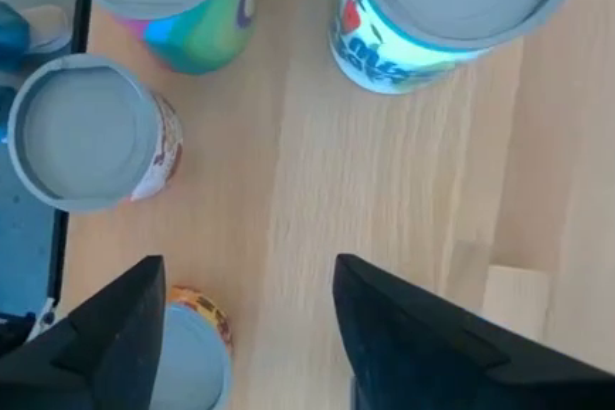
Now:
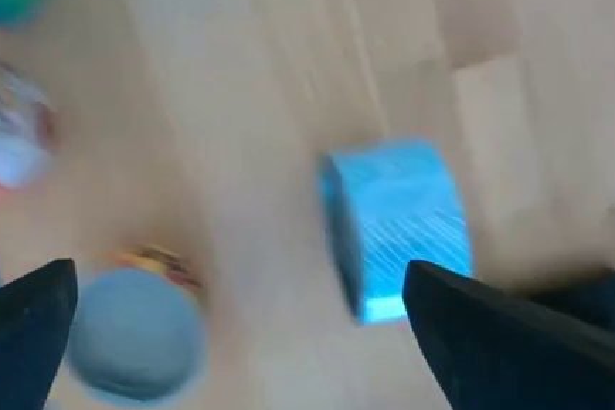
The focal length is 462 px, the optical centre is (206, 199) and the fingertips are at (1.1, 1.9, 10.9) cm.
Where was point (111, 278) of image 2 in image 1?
[172, 311]
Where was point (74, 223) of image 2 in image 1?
[152, 248]
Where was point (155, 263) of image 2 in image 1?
[209, 313]
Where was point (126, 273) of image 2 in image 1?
[188, 312]
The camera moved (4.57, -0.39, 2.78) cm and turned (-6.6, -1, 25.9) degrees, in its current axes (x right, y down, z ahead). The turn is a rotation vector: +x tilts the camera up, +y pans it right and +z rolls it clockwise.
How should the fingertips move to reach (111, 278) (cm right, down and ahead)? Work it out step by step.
Same point in image 1: (172, 311)
Lens distortion: small
Corrected for the turn = (172, 311) rotated by (6.6, 1, -25.9) degrees = (220, 259)
Parallax in x = 220 - 111 = 109 px
Pixels from centre = 220 - 206 = 14 px
Depth = (focal length * move right - pixels from centre * move ahead) / parallax = (462 * 4.57 - 14 * 2.78) / 109 = (2111.34 - 38.92) / 109 = 2072.42 / 109 = 19.0 cm
Right of the camera = (x - centre x) * depth / focal length = (111 - 206) * 19.0 / 462 = -3.9 cm
Down from the camera = (y - centre y) * depth / focal length = (278 - 199) * 19.0 / 462 = 3.2 cm
Offset = (right, down, depth) - fingertips = (-3.9, 3.2, 19.0) - (1.1, 1.9, 10.9) = (-5.0, 1.3, 8.1) cm
Would closing now pinch that exact spot? no
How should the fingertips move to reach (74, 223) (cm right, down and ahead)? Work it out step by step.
Same point in image 1: (152, 248)
Lens distortion: small
Corrected for the turn = (152, 248) rotated by (6.6, 1, -25.9) degrees = (175, 213)
Parallax in x = 175 - 74 = 101 px
Pixels from centre = 175 - 206 = -31 px
Depth = (focal length * move right - pixels from centre * move ahead) / parallax = (462 * 4.57 - (-31) * 2.78) / 101 = (2111.34 - (-86.18)) / 101 = 2197.52 / 101 = 21.8 cm
Right of the camera = (x - centre x) * depth / focal length = (74 - 206) * 21.8 / 462 = -6.2 cm
Down from the camera = (y - centre y) * depth / focal length = (223 - 199) * 21.8 / 462 = 1.1 cm
Offset = (right, down, depth) - fingertips = (-6.2, 1.1, 21.8) - (1.1, 1.9, 10.9) = (-7.3, -0.8, 10.9) cm
Would closing now pinch that exact spot? no
